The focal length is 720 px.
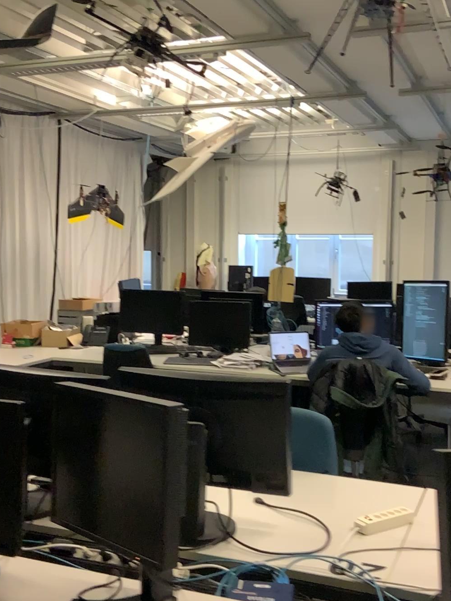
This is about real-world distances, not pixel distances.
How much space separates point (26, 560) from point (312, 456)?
118 centimetres

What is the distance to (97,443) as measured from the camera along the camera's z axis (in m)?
1.65

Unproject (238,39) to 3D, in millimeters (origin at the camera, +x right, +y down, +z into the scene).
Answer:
(80, -1565, 4285)

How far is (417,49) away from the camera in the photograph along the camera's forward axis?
4.33 m

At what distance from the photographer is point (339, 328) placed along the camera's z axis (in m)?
4.43

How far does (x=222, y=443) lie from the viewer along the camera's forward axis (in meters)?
2.12

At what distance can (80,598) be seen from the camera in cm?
172

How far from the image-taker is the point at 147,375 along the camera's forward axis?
2.27 metres

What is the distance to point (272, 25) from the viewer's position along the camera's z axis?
4.07 meters

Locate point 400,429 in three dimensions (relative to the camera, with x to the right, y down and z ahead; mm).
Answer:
(1115, 825, 4536)

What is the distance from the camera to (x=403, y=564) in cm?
191

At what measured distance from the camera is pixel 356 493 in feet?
7.93

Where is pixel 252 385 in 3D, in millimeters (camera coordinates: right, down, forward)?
(78, 249, 2077)
